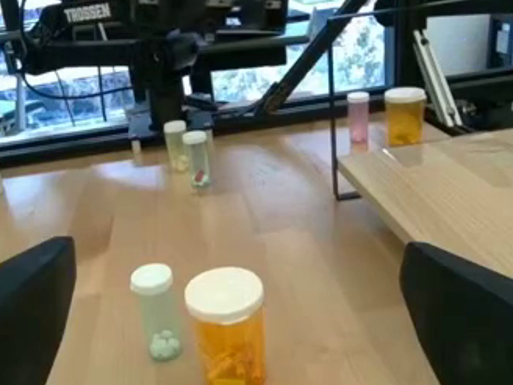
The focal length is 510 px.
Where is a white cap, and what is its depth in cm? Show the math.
Location: (224, 291)
Endpoints: (185, 295), (263, 295)
Span in pixels = 263 − 185 = 78 px
True span ≈ 4.5 cm
Distance = focal length × true span ÷ span in pixels = 510 × 4.5 ÷ 78 = 29.4 cm
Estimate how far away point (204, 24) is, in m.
0.60
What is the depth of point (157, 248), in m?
0.48
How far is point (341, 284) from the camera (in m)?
0.39
